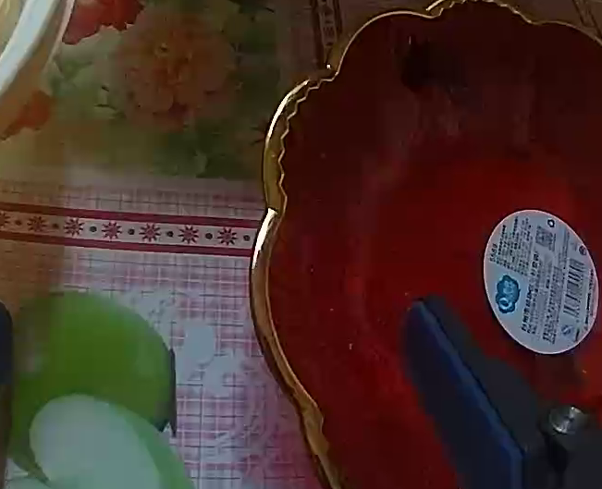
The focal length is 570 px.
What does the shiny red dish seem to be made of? Probably plastic
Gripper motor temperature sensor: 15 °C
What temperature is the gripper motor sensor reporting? 15 °C
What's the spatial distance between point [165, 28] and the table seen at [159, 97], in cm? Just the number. 2.6
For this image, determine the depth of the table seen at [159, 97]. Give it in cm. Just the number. 15.0
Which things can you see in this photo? I can see a red dish with a gold rim and a white sticker, a patterned tablecloth, part of a white object in the top corner, and a dark gripper.
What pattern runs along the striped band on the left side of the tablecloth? It has a row of small red star-like flowers with dots between them.
